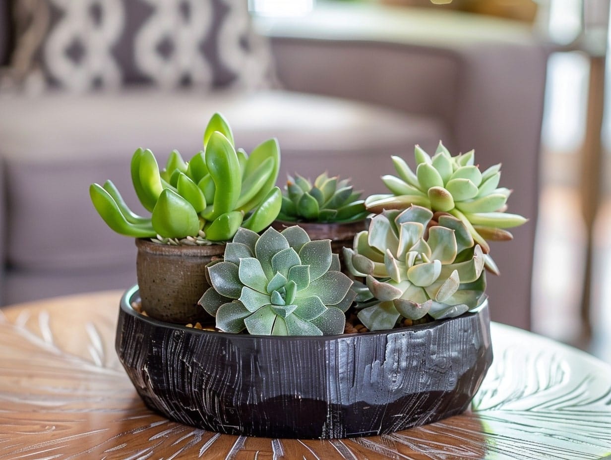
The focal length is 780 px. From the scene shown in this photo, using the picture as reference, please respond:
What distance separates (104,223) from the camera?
1.25m

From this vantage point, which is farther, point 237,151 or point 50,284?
point 50,284

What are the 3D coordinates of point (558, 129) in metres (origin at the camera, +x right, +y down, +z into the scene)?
(1.08, -0.43, 3.35)

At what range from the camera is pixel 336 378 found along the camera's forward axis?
495 millimetres

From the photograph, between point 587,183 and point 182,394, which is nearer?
point 182,394

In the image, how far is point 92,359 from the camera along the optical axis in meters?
0.68

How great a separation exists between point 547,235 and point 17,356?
7.60 feet

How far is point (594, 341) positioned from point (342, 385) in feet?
5.21

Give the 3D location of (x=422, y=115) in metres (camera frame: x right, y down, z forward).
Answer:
(0.23, -0.23, 1.56)

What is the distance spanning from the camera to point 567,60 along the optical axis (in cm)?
291

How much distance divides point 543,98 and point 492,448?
48.2 inches

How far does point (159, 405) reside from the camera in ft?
1.78

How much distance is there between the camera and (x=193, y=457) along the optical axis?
490mm

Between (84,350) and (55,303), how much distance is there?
15 centimetres

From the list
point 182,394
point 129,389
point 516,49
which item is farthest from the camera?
point 516,49

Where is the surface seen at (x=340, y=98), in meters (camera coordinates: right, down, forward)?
(0.08, -0.30, 1.79)

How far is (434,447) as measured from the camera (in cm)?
51

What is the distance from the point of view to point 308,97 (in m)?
1.73

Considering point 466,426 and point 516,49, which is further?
point 516,49

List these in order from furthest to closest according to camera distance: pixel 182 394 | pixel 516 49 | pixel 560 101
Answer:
pixel 560 101, pixel 516 49, pixel 182 394

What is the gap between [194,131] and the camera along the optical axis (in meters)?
1.30

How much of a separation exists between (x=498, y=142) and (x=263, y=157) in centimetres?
102

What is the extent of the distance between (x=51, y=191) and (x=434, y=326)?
834 millimetres
